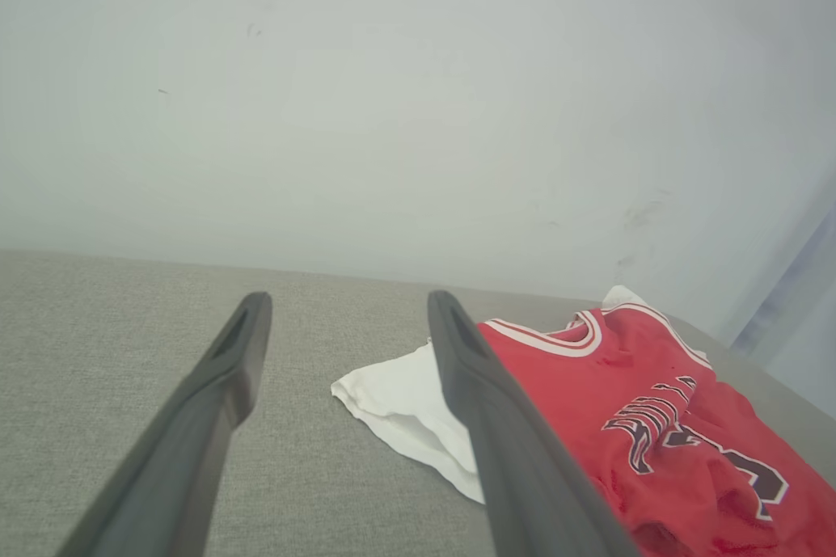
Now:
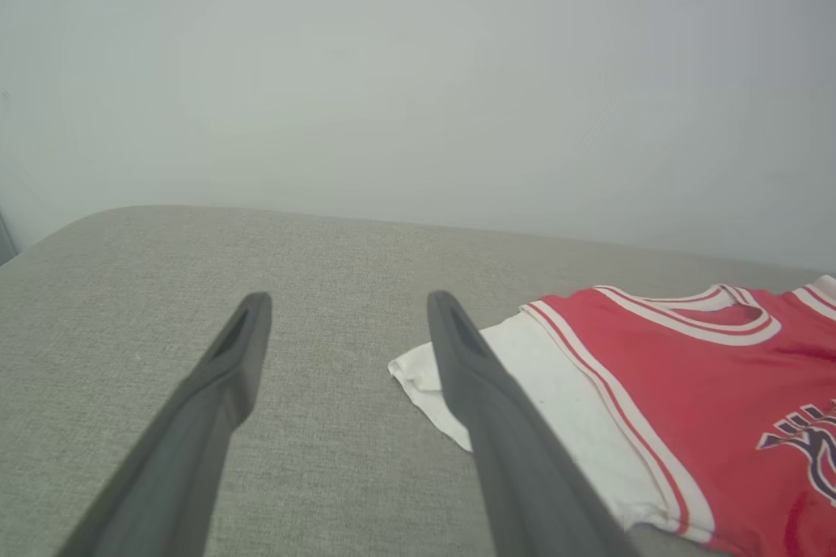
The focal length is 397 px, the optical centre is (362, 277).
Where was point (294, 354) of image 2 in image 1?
[43, 426]
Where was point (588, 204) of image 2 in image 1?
[408, 247]
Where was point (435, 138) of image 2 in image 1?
[263, 183]
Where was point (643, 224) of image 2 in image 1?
[456, 264]
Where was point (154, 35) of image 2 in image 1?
out of view
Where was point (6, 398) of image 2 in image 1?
out of view
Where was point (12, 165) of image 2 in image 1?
out of view
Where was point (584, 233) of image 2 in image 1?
[407, 273]
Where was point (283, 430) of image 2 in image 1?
[7, 519]
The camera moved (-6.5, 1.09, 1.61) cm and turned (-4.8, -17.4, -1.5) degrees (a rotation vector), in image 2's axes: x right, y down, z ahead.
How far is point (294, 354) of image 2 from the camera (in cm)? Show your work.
Same point in image 1: (43, 426)
Lens distortion: too large to triangulate
Depth by eye ≈ 25.3 cm
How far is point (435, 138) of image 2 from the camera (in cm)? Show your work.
Same point in image 1: (263, 183)
Lens distortion: small
Without the rotation = (263, 183) rotated by (4.8, 17.4, 1.5) degrees = (388, 149)
Shift in x = 388 − 435 = -47 px
Pixels from centre = 388 − 362 = 26 px
Depth = (focal length × move right − pixels from centre × move ahead) ÷ shift = (397 × (-6.5) − 26 × 1.61) ÷ (-47) = (-2580.5 − 41.86) ÷ (-47) = -2622.36 ÷ (-47) = 55.8 cm
